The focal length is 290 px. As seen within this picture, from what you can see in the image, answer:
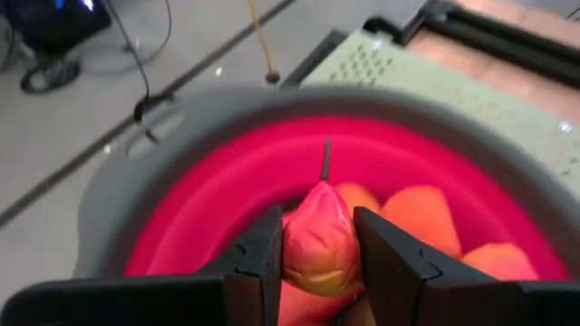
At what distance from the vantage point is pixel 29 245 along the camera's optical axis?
1256 millimetres

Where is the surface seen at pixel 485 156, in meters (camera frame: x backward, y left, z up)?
(-0.134, -0.089, 0.005)

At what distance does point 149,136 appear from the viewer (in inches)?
5.54

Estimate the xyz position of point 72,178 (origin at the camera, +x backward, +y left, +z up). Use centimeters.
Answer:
(-142.4, 108.0, -6.3)

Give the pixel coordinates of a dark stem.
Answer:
(325, 161)

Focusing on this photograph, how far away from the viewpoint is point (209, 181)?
14.5cm

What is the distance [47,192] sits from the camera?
54.78 inches

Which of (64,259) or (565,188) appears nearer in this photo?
(565,188)

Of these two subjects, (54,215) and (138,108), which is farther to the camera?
(138,108)

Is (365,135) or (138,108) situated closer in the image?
(365,135)

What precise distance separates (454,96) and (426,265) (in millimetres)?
226

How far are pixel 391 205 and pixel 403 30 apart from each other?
0.46 meters

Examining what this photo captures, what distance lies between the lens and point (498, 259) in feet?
0.41

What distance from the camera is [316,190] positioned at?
0.10 metres

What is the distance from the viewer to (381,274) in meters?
0.08

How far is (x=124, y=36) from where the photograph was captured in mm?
1917

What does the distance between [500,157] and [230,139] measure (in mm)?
125

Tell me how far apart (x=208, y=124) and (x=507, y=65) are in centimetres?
53.9
